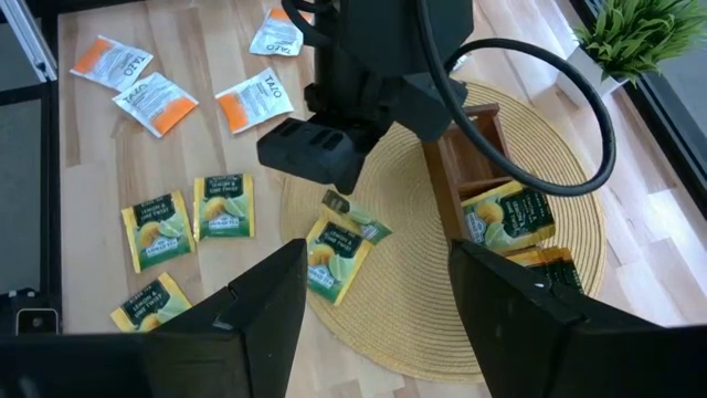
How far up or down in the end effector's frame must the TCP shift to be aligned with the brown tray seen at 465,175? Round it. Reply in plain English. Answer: Shift 7 cm down.
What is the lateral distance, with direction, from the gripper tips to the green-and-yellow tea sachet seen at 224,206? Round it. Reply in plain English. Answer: Close to 15 cm to the left.
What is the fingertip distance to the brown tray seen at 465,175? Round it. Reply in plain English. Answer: Something like 33 cm.
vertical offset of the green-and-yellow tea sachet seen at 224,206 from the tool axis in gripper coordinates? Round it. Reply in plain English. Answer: Move 10 cm down.
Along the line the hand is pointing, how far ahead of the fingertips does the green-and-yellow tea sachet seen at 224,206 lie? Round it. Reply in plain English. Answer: 28 cm ahead.
